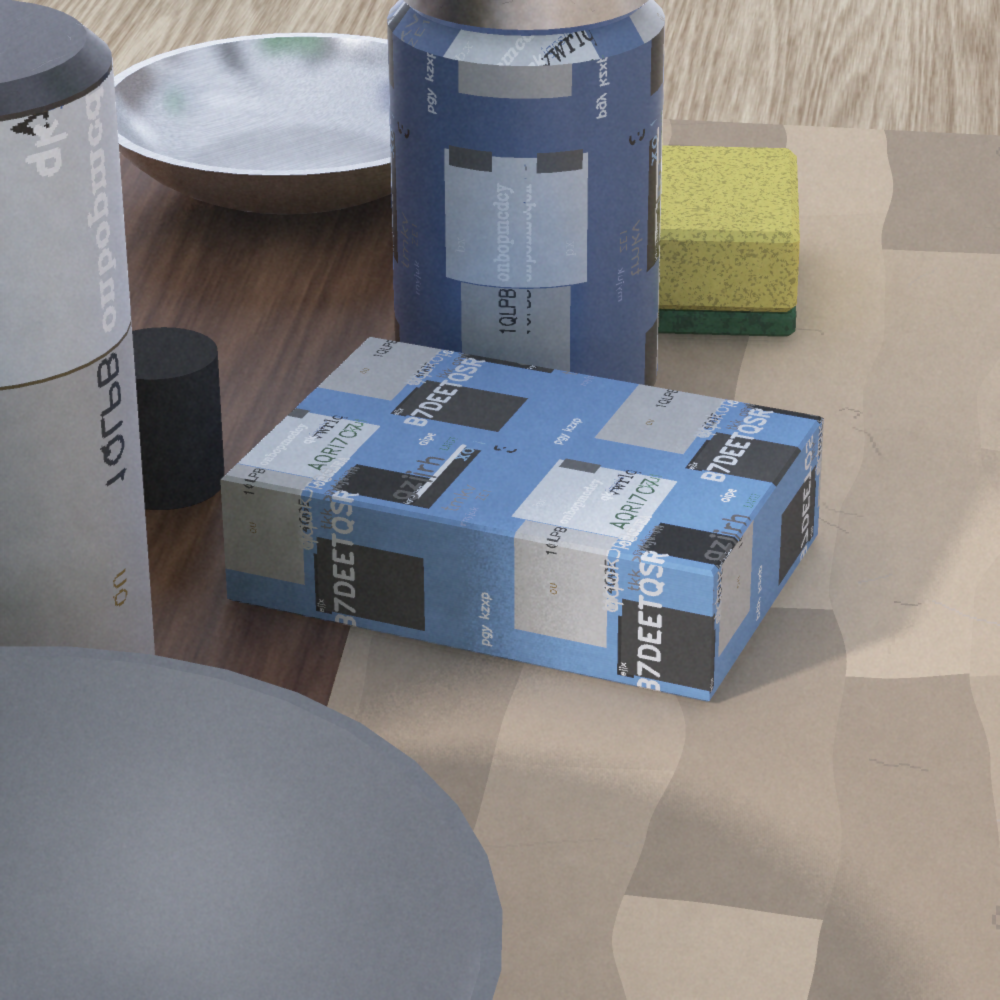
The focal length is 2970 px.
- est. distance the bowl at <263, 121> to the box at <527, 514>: 28.0 centimeters.
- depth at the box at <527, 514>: 57.3 centimeters.
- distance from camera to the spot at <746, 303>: 70.6 centimeters.
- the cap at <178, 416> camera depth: 62.6 centimeters.
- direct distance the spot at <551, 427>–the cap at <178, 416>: 8.1 centimeters.
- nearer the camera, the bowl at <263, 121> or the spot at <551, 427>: The spot at <551, 427>.
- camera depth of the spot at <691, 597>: 55.7 centimeters.
